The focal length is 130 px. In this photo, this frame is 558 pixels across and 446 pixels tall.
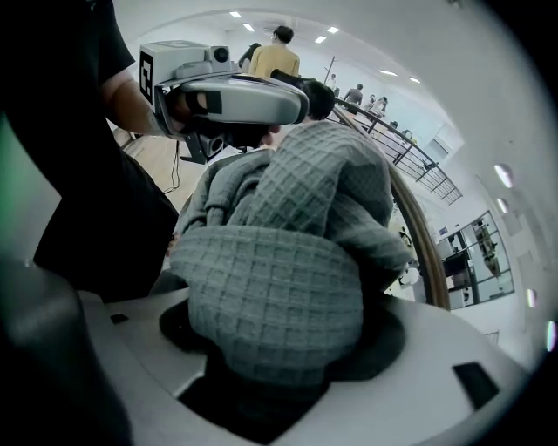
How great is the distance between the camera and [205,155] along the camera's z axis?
12.9 cm

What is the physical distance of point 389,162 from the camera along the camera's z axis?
1.690 ft

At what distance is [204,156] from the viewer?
0.426ft

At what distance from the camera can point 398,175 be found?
467 millimetres
